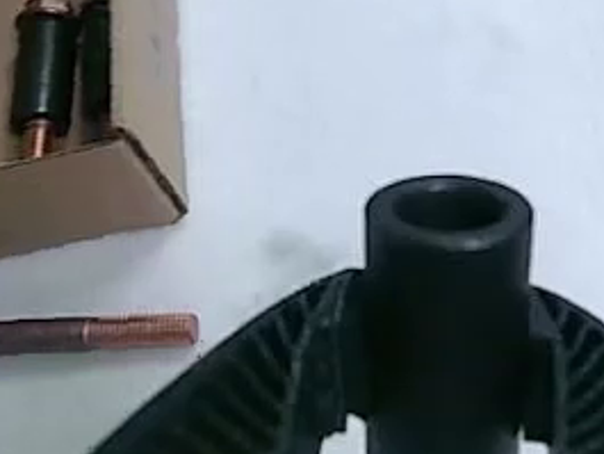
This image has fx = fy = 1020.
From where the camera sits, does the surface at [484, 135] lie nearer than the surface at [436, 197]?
no
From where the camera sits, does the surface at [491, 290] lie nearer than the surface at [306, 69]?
yes
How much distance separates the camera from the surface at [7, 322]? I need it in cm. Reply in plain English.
31.2 cm or so.
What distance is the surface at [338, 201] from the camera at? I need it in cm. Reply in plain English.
I'd say 31.2 cm.
